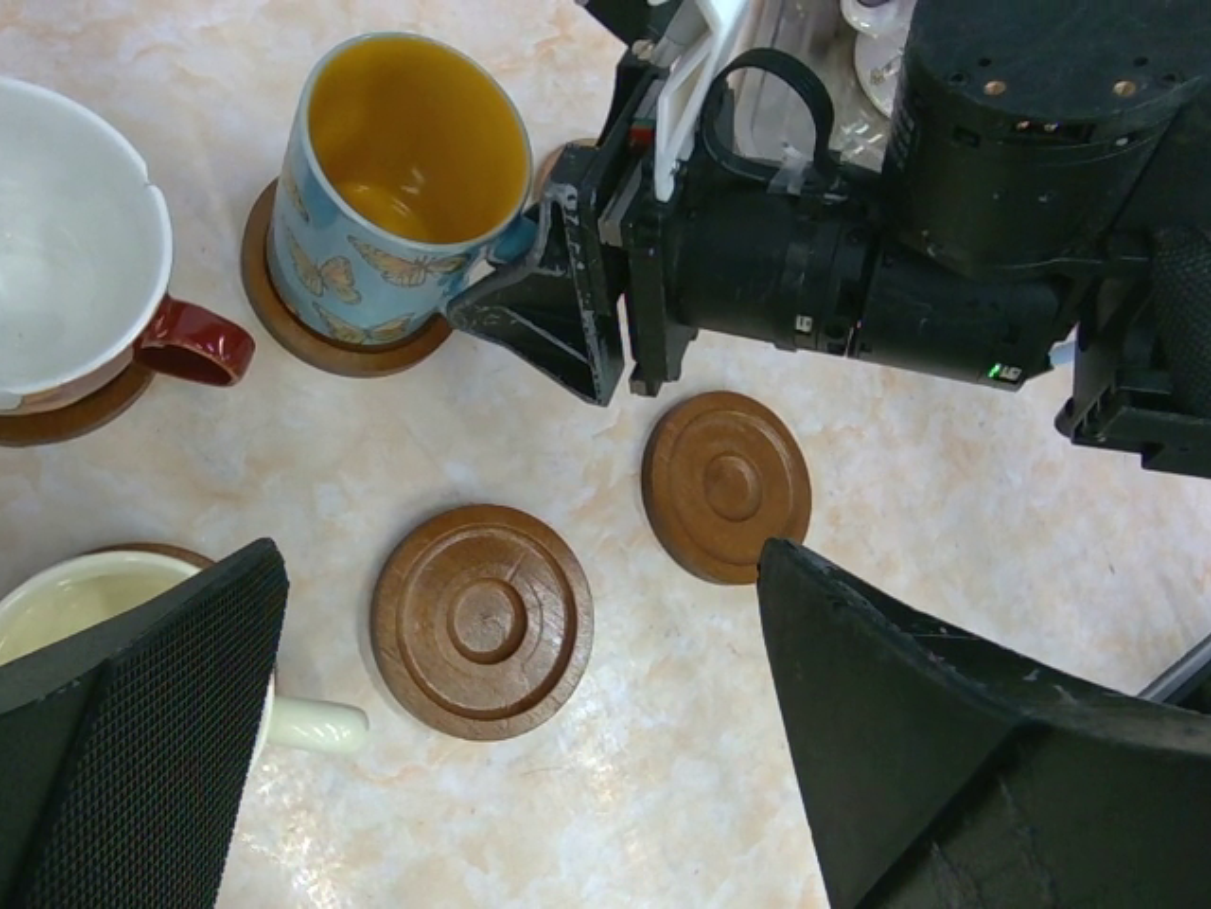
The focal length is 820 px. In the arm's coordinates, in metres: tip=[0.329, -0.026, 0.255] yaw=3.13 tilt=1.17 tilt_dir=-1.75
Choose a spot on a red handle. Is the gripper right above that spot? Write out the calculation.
Red handle: pixel (197, 349)
Going straight down, the gripper lands at: (325, 629)
Offset right in the image ≈ -0.063 m
Offset up in the image ≈ 0.090 m
Image right, in the arm's axes = (cos(yaw), sin(yaw)) = (cos(3.13), sin(3.13)) = (-1.000, 0.012)
Image up, in the arm's axes = (-sin(yaw), cos(yaw)) = (-0.012, -1.000)
Move = offset right × image right + offset up × image up = -0.063 × (-1.000, 0.012) + 0.090 × (-0.012, -1.000) = (0.062, -0.091) m
New position = tip + move = (0.329, -0.026) + (0.062, -0.091) = (0.391, -0.117) m
Length of the move = √(0.062² + (-0.091)²) = 0.110 m
Lined up (within 0.02 m)? 0.110 ≥ 0.02, so no
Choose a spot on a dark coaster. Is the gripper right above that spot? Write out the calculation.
Dark coaster: pixel (481, 595)
Going straight down, the gripper lands at: (325, 629)
Offset right in the image ≈ 0.071 m
Offset up in the image ≈ 0.017 m
Image right, in the arm's axes = (cos(yaw), sin(yaw)) = (cos(3.13), sin(3.13)) = (-1.000, 0.012)
Image up, in the arm's axes = (-sin(yaw), cos(yaw)) = (-0.012, -1.000)
Move = offset right × image right + offset up × image up = 0.071 × (-1.000, 0.012) + 0.017 × (-0.012, -1.000) = (-0.071, -0.016) m
New position = tip + move = (0.329, -0.026) + (-0.071, -0.016) = (0.258, -0.042) m
Length of the move = √((-0.071)² + (-0.016)²) = 0.073 m
Lined up (within 0.02 m)? 0.073 ≥ 0.02, so no
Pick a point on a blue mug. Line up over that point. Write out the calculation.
Blue mug: pixel (403, 178)
Going straight down, the gripper lands at: (325, 629)
Offset right in the image ≈ 0.014 m
Offset up in the image ≈ 0.199 m
Image right, in the arm's axes = (cos(yaw), sin(yaw)) = (cos(3.13), sin(3.13)) = (-1.000, 0.012)
Image up, in the arm's axes = (-sin(yaw), cos(yaw)) = (-0.012, -1.000)
Move = offset right × image right + offset up × image up = 0.014 × (-1.000, 0.012) + 0.199 × (-0.012, -1.000) = (-0.016, -0.199) m
New position = tip + move = (0.329, -0.026) + (-0.016, -0.199) = (0.313, -0.225) m
Length of the move = √((-0.016)² + (-0.199)²) = 0.200 m
Lined up before the move (within 0.02 m)? 0.200 ≥ 0.02, so no
